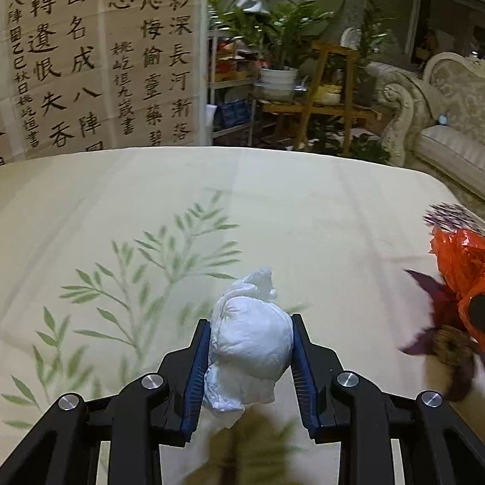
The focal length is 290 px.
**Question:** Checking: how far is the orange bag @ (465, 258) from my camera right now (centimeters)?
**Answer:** 12.2 cm

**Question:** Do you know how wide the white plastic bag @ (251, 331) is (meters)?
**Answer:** 0.028 m

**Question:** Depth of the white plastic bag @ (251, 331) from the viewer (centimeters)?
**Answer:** 9.3 cm

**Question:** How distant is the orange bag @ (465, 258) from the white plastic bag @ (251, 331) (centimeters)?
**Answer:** 12.4 cm

